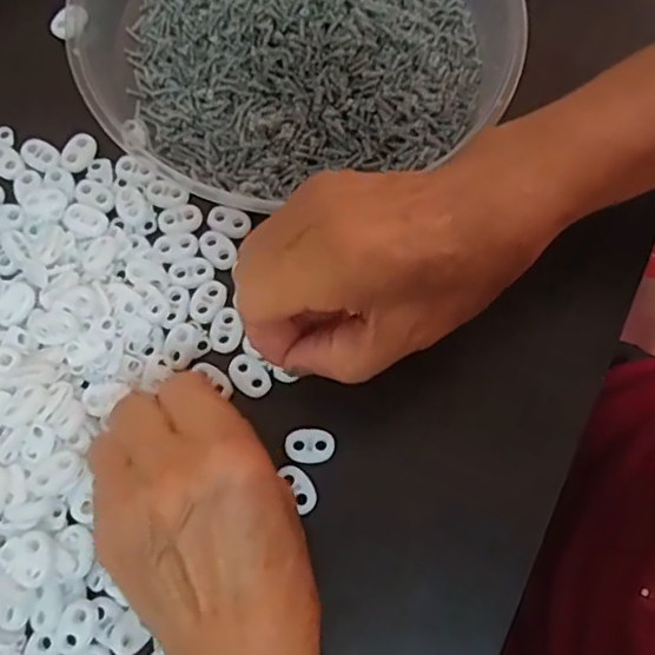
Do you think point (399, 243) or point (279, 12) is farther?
point (279, 12)

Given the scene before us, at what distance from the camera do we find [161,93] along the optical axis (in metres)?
0.37

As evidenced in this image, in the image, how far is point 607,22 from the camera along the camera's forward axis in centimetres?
57.2

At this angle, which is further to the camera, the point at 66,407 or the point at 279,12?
the point at 279,12

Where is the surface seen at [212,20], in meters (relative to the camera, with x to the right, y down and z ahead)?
(-0.063, -0.167, 0.365)

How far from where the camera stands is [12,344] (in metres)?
0.31

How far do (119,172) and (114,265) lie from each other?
56 mm

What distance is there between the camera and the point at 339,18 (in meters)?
0.34

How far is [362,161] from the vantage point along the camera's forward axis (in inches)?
14.11

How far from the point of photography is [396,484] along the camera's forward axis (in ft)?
1.07

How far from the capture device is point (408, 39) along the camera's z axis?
0.36 meters

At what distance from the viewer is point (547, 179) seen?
0.24m

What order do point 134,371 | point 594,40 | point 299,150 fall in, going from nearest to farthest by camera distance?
point 134,371 < point 299,150 < point 594,40

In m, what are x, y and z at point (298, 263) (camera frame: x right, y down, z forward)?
(-0.009, -0.021, 0.220)

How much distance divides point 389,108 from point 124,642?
284 mm

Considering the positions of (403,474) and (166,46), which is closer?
(403,474)

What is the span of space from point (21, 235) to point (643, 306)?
1040 mm

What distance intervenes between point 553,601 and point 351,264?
253mm

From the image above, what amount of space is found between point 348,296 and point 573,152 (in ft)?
0.33

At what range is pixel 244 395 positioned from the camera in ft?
1.04

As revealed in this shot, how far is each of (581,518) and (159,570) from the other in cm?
25.2

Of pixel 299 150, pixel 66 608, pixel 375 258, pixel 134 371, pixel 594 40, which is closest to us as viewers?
pixel 375 258

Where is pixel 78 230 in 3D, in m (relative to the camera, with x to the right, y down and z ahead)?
(-0.125, -0.049, 0.335)
